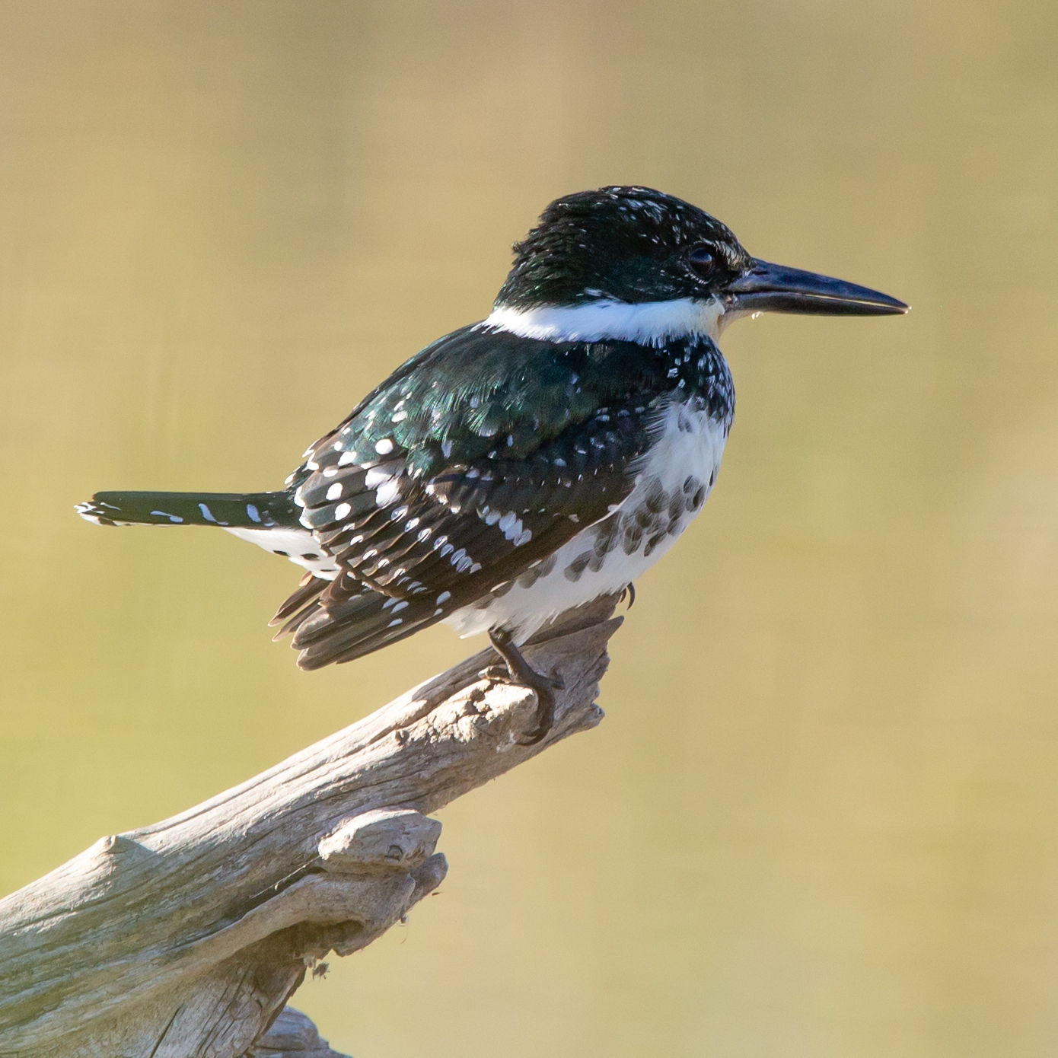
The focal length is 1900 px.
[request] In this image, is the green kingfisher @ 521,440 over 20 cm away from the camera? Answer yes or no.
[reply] Yes.
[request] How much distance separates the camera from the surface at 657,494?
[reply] 43.8 cm.
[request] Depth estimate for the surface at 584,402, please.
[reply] 43.6 cm.
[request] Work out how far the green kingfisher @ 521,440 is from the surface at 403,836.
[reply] 9.5 cm.
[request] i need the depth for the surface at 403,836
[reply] 39.6 cm.
